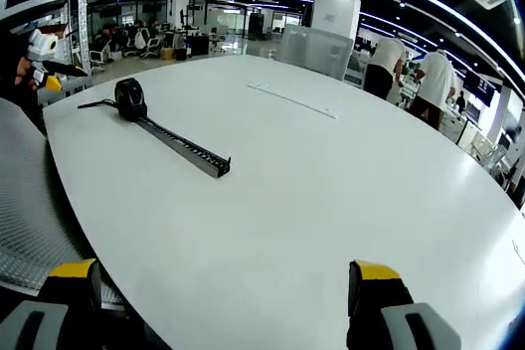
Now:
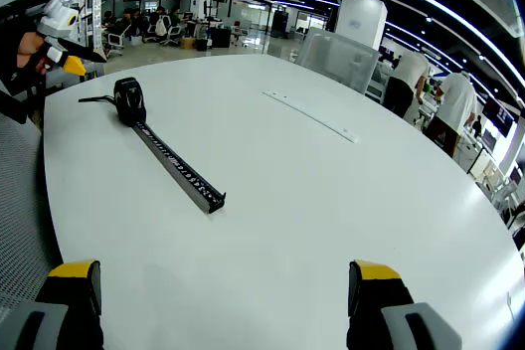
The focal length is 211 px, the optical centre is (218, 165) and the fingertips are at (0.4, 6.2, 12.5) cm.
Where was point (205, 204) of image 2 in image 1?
[213, 170]
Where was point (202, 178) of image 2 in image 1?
[207, 151]
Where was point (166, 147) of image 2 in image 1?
[170, 133]
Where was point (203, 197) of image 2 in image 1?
[211, 165]
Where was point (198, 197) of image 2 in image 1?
[206, 166]
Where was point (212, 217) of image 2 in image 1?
[220, 180]
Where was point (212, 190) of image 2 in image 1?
[217, 158]
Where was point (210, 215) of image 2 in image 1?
[218, 179]
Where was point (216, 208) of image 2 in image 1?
[223, 173]
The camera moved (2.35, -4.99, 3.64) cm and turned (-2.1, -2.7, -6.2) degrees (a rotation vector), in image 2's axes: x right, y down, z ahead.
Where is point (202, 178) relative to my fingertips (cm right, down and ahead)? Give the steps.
Same point in image 1: (207, 151)
Lens distortion: small
Without the rotation = (207, 151) rotated by (2.1, 2.7, 6.2) degrees = (219, 143)
Disparity in y = 143 − 178 = -35 px
Pixels from centre = 143 − 165 = -22 px
Depth = (focal length × move down − pixels from centre × move ahead) / disparity = (211 × (-4.99) − (-22) × 3.64) / (-35) = (-1052.89 − (-80.08)) / (-35) = -972.81 / (-35) = 27.8 cm
Right of the camera = (x − centre x) × depth / focal length = (202 − 218) × 27.8 / 211 = -2.1 cm
Down from the camera = (y − centre y) × depth / focal length = (178 − 165) × 27.8 / 211 = 1.7 cm
Offset = (right, down, depth) − fingertips = (-2.1, 1.7, 27.8) − (0.4, 6.2, 12.5) = (-2.5, -4.5, 15.3) cm
Between the fingers? no
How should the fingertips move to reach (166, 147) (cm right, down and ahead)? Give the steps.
Same point in image 1: (170, 133)
Lens distortion: small
Without the rotation = (170, 133) rotated by (2.1, 2.7, 6.2) degrees = (184, 121)
Disparity in y = 121 − 147 = -26 px
Pixels from centre = 121 − 165 = -44 px
Depth = (focal length × move down − pixels from centre × move ahead) / disparity = (211 × (-4.99) − (-44) × 3.64) / (-26) = (-1052.89 − (-160.16)) / (-26) = -892.73 / (-26) = 34.3 cm
Right of the camera ≈ -8.7 cm
Down from the camera ≈ -3.0 cm
Offset = (right, down, depth) − fingertips = (-8.7, -3.0, 34.3) − (0.4, 6.2, 12.5) = (-9.1, -9.2, 21.8) cm
Between the fingers? no
